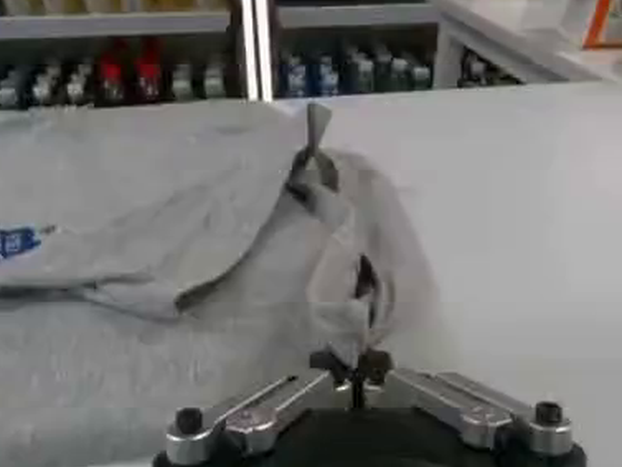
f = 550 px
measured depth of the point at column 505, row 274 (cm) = 29.3
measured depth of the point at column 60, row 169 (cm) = 39.5
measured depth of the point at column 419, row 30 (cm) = 142.0
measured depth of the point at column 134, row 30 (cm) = 115.5
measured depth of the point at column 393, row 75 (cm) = 128.8
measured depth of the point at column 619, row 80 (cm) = 57.4
